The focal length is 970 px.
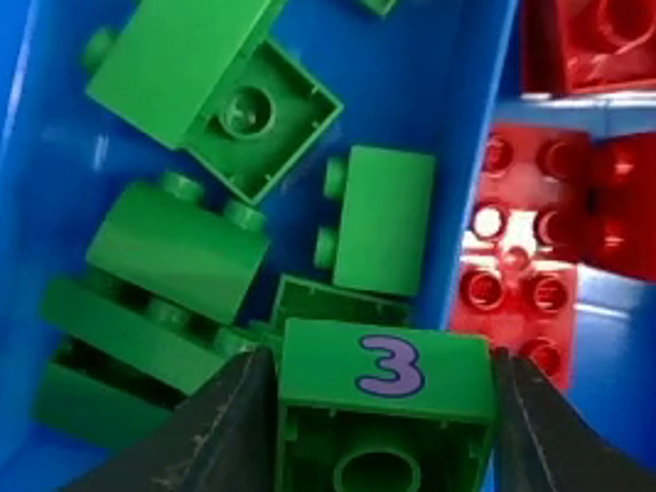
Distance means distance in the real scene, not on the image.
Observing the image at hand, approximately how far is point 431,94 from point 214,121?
2.15 inches

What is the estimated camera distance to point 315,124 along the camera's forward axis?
22.3 cm

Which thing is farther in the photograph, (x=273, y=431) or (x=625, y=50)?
(x=625, y=50)

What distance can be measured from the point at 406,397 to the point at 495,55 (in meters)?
0.085

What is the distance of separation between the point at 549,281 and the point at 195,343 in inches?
3.35

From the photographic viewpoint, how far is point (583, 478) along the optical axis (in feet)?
0.296

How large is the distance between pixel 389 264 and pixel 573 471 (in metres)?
0.120

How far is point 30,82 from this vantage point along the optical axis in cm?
16.3

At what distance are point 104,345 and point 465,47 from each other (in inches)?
4.04

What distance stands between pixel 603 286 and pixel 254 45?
111 mm

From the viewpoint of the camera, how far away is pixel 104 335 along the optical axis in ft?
0.632

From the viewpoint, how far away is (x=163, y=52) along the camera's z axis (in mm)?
174

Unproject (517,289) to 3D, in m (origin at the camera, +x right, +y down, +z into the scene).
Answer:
(0.045, 0.010, 0.225)

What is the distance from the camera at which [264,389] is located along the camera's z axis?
13.1 cm

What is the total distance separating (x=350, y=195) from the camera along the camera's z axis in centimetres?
21.0

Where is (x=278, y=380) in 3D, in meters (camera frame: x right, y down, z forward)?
(-0.006, 0.018, 0.132)

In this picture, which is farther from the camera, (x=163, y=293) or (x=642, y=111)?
(x=642, y=111)

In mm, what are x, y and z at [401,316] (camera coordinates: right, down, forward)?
(17, 16, 215)

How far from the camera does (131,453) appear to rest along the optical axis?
10.4 centimetres

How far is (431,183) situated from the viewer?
0.209 m

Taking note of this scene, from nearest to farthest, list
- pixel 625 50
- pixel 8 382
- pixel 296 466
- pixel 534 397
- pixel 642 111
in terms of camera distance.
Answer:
pixel 534 397 < pixel 296 466 < pixel 8 382 < pixel 625 50 < pixel 642 111

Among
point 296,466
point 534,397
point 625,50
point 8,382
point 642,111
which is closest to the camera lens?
point 534,397
